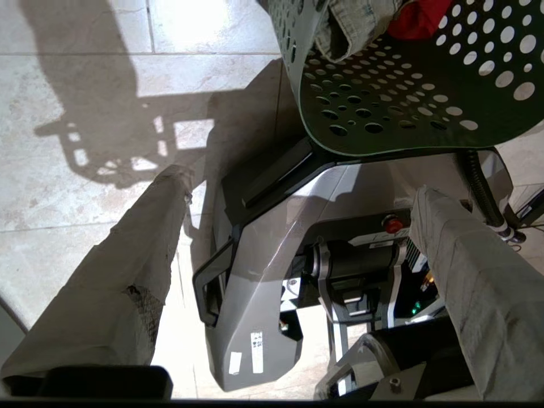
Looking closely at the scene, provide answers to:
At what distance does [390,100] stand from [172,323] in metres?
0.837

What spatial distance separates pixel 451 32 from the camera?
45.5cm

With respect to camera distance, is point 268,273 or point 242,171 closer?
point 268,273

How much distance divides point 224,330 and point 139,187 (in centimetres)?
32.8

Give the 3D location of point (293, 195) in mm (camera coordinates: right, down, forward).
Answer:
(26, -10, 458)

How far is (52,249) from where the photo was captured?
792 mm

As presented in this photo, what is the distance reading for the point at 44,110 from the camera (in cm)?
60.4

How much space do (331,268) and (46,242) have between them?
1.985ft

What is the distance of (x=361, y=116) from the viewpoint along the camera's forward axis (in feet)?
1.345

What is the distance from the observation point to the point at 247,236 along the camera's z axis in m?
0.513

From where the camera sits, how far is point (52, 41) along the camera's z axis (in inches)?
21.43

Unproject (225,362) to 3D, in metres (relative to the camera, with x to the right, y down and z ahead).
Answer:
(-0.087, 0.292, 0.670)

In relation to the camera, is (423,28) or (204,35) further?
(204,35)

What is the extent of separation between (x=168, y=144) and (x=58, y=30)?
0.239 metres

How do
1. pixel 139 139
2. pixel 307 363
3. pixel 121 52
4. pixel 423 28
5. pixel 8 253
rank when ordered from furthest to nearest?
pixel 307 363
pixel 8 253
pixel 139 139
pixel 121 52
pixel 423 28

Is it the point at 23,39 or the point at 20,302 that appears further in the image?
the point at 20,302

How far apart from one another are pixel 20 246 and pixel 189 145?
441 mm

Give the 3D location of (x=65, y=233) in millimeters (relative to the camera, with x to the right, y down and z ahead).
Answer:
(-441, 62, 770)

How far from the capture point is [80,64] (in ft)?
1.873

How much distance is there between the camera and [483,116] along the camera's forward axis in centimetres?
39.3

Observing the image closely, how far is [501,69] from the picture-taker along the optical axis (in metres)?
0.397

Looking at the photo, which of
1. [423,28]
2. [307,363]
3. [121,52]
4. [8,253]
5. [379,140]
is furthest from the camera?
[307,363]

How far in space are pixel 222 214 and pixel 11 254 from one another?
513mm
